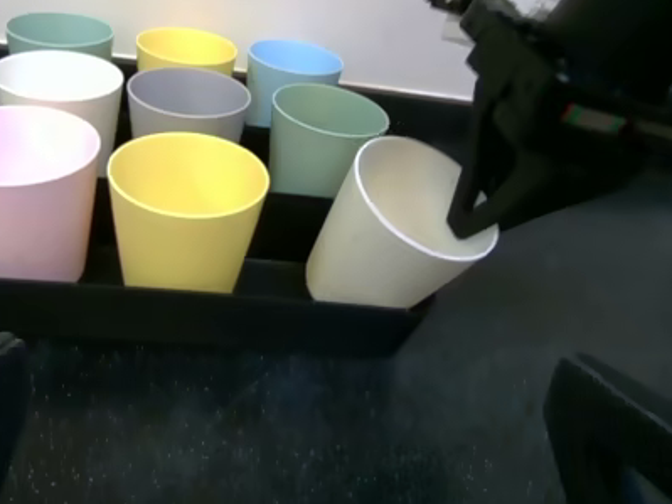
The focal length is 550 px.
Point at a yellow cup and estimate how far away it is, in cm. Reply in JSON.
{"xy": [191, 182], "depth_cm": 28.7}
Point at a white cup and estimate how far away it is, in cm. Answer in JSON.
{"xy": [389, 257], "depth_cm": 24.4}
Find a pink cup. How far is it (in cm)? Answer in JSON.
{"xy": [10, 152], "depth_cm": 28.1}
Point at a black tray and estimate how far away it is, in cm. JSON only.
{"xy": [268, 317], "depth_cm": 27.4}
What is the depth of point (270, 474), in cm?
23.2
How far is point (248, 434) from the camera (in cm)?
24.6
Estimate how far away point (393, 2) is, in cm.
45.3
